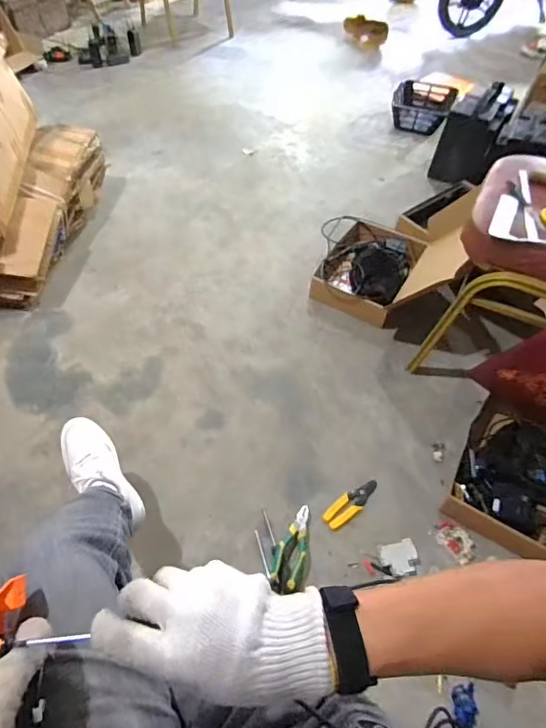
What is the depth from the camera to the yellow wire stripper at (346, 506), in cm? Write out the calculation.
Opposite edges: (326, 525), (376, 482)
Physical size across the view ≈ 16.0 cm
Apparent size = √((376 - 326)² + (525 - 482)²) = 66 px
Focal length ≈ 460 px
Distance from the camera = focal length × physical size / apparent size = 460 × 16.0 / 66 = 111.5 cm
